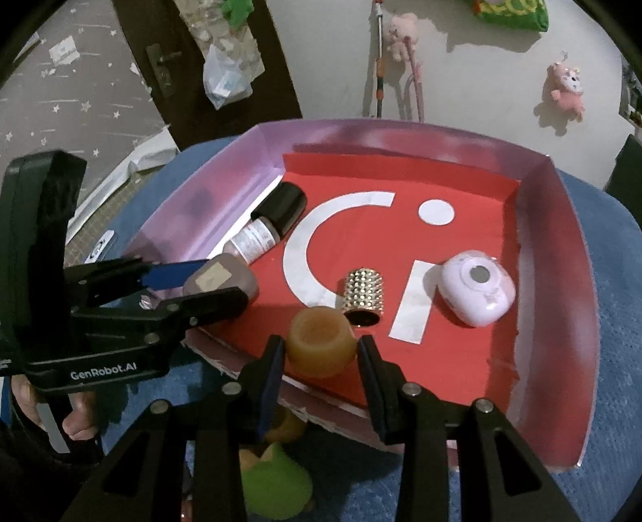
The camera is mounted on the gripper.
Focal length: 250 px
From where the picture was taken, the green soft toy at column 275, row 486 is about 8.1 centimetres away.
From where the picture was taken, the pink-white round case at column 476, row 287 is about 12.5 centimetres away.
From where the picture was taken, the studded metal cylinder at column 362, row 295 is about 14.4 centimetres away.
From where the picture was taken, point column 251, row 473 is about 8.5 centimetres away.
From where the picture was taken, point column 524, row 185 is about 16.2 centimetres away.
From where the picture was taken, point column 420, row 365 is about 13.0 centimetres away.
